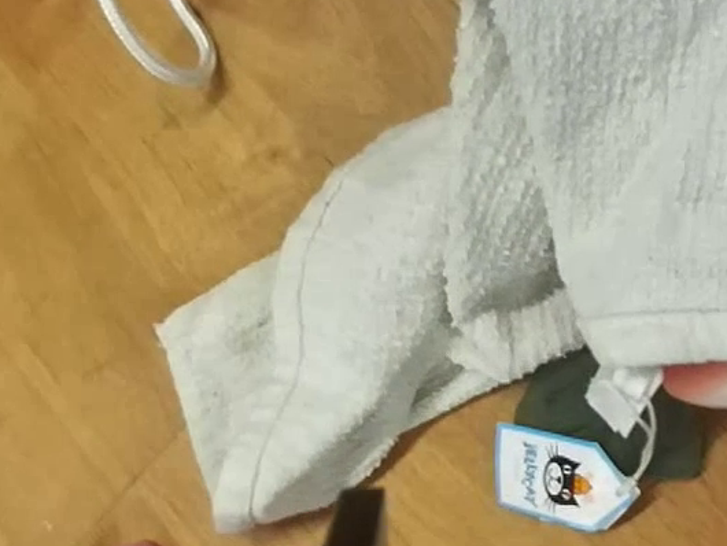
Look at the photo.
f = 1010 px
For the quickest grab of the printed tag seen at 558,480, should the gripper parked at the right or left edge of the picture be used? Right.
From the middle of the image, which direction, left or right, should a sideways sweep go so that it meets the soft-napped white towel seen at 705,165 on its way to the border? Right.
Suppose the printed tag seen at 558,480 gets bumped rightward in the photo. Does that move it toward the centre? No.
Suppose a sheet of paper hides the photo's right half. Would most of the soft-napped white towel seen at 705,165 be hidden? Yes.
